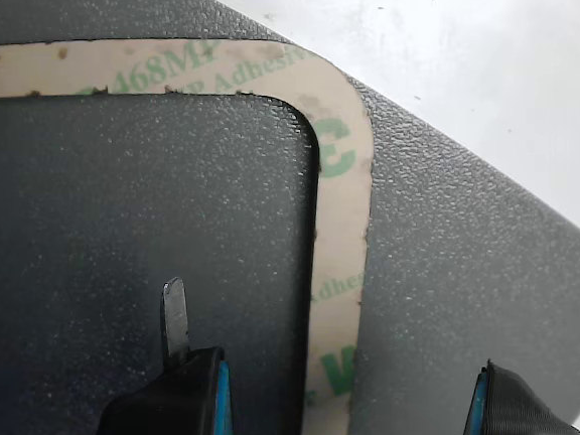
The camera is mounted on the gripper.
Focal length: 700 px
(1) Estimate depth: point <48, 298>. I need it in cm.
Solution: 13
(2) How far does the camera sit from point <440, 429>, in cm?
Solution: 16
(3) depth from camera for point <578, 256>
I need it in cm.
Solution: 15
(4) the depth at point <334, 405>, in cm?
Solution: 14
(5) Along the viewing direction, how far away is point <575, 82>, in cm?
Solution: 14
(6) Less than 8.8 cm from the camera: is that where point <69, 329> is?
Solution: no
(7) What's the distance to point <357, 234> from the camera position, in cm?
Solution: 13
